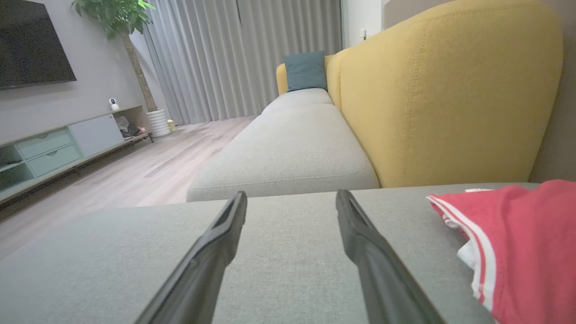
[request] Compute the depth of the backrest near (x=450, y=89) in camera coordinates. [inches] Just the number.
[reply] 16.0
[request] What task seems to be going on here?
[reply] Possibly picking up the red cloth from the sofa
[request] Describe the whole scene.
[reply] A gripper with two dark fingers is held over the gray seat of a sofa in a living room, with a red and white cloth item lying on the right. The sofa has a yellow backrest and a dark teal cushion at the far end. On the left are a wall-mounted screen, a low cabinet and a tall potted plant, with gray curtains at the back.
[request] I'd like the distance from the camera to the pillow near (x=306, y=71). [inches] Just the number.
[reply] 99.1
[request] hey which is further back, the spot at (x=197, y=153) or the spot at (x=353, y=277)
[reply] spot at (x=197, y=153)
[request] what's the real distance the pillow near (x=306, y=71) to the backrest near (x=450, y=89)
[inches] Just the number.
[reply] 93.1
